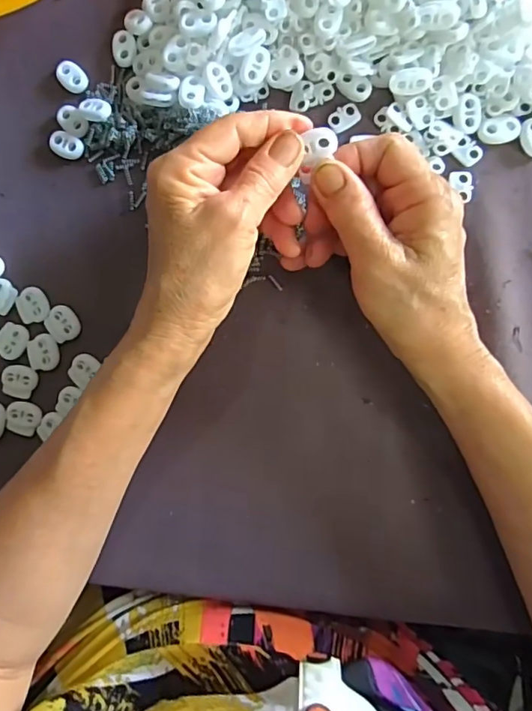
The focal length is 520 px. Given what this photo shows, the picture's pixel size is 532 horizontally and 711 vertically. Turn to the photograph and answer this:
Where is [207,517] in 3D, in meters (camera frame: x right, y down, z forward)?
(-0.036, 0.093, 0.318)

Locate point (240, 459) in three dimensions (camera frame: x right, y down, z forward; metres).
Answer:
(-0.017, 0.058, 0.312)

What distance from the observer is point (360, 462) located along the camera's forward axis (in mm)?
313

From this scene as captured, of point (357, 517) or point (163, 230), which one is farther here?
point (357, 517)

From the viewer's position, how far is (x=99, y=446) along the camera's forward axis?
254mm

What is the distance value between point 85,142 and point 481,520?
314 millimetres

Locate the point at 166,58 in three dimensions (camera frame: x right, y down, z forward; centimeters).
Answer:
(-5.8, -17.3, 27.8)

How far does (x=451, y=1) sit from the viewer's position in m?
0.26

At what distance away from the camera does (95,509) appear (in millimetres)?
272

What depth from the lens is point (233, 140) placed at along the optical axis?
0.759ft

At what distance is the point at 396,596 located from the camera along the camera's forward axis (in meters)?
0.33

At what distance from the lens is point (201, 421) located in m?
0.31

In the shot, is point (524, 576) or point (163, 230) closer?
point (163, 230)

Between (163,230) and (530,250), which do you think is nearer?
(163,230)

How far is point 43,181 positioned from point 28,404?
13.9 cm

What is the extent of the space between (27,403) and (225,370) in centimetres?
12.3

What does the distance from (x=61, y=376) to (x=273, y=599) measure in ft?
0.59

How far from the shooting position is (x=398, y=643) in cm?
35.5

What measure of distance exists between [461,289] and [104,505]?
208 mm

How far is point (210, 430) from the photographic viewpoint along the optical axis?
0.31 metres

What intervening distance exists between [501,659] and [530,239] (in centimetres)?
28.2
